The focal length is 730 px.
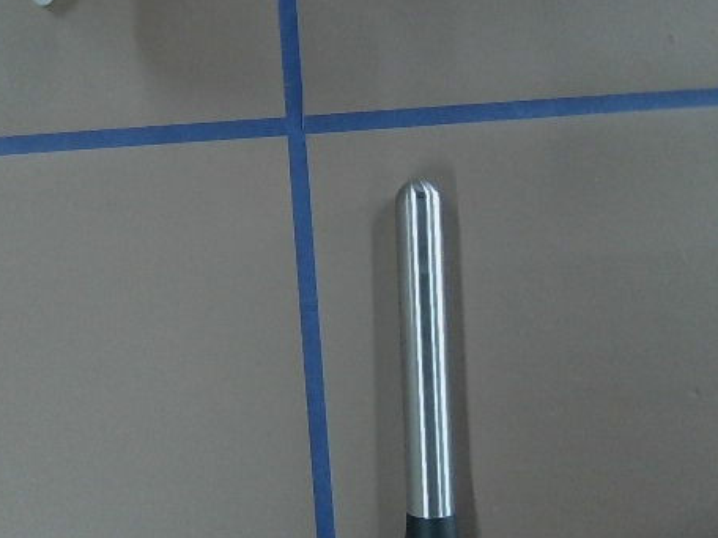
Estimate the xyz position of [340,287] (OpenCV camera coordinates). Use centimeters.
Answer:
(-1.0, 1.0, 39.5)

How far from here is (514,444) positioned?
1.316 ft

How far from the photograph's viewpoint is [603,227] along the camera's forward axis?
40.9cm

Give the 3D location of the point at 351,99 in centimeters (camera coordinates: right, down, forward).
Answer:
(-0.4, -9.0, 39.8)

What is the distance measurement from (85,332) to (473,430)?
8.48 inches

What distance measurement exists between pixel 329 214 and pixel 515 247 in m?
0.102

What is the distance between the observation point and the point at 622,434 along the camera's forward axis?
1.334 ft

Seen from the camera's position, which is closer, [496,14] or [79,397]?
[79,397]

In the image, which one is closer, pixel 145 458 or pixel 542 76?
pixel 145 458

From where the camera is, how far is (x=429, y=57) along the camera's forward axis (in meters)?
0.402

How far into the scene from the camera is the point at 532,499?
0.401 metres

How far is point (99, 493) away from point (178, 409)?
0.062 metres

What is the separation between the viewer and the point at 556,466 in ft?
1.322

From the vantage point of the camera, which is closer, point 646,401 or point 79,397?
point 79,397

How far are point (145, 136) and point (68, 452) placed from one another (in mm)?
175

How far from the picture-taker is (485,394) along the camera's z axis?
40.0cm

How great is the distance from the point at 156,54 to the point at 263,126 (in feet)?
0.224

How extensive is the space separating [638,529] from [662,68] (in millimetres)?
251

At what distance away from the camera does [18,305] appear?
0.379 meters

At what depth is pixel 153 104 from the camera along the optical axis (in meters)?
0.388

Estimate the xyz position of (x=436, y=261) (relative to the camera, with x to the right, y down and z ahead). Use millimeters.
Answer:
(40, -4, 386)
